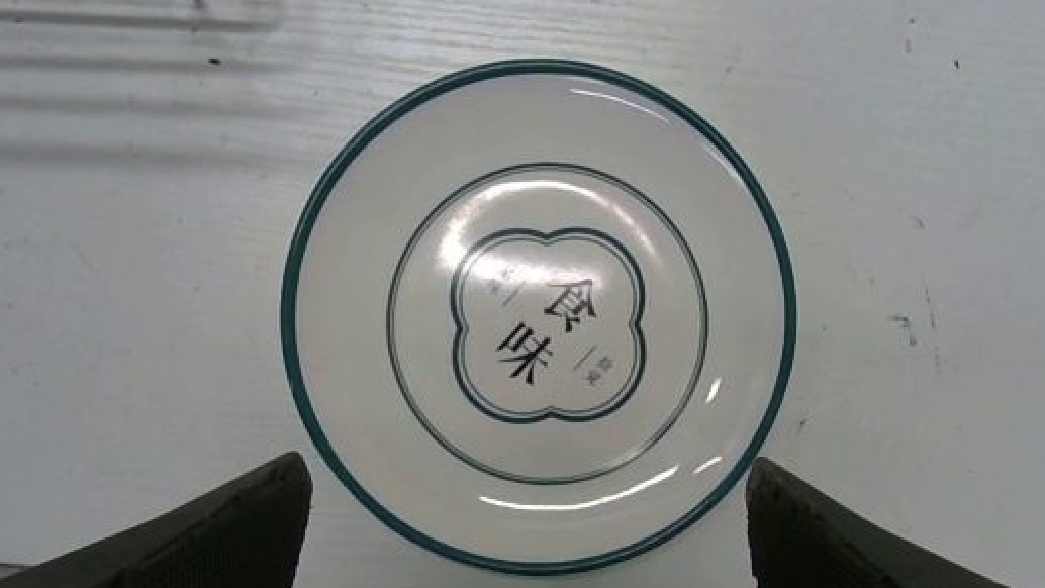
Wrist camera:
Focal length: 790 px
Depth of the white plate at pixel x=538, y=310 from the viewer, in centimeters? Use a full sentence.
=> The white plate at pixel x=538, y=310 sits 28.8 cm from the camera.
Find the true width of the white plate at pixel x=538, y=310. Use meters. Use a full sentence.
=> The span of the white plate at pixel x=538, y=310 from edge to edge is 0.186 m.
